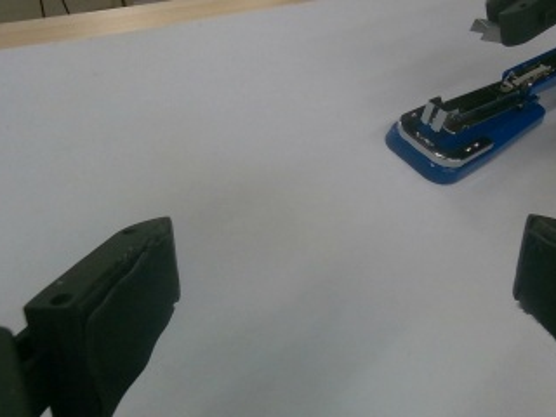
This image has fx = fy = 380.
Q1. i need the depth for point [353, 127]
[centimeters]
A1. 26.5 centimeters.

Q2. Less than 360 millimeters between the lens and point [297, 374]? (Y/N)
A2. Y

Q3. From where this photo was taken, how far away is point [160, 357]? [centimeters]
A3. I'd say 15.8 centimeters.

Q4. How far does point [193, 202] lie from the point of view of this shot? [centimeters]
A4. Maybe 21.3 centimeters.

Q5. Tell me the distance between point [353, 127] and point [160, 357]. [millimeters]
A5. I get 189 millimeters.

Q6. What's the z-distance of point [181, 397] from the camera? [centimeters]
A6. Estimated at 14.9 centimeters.

